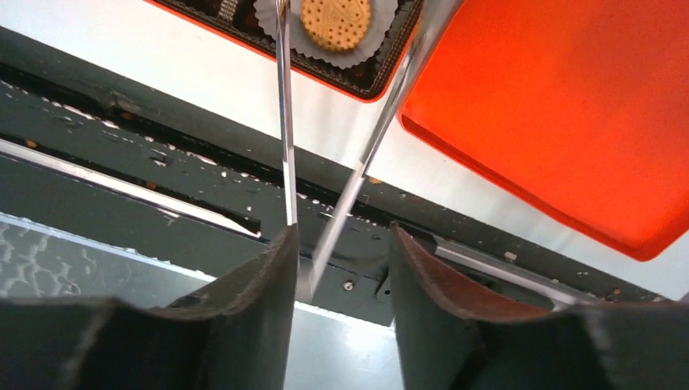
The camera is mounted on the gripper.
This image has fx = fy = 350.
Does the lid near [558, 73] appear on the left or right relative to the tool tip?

right

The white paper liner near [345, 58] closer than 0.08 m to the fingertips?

No.

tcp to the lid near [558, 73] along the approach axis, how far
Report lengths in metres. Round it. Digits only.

0.17

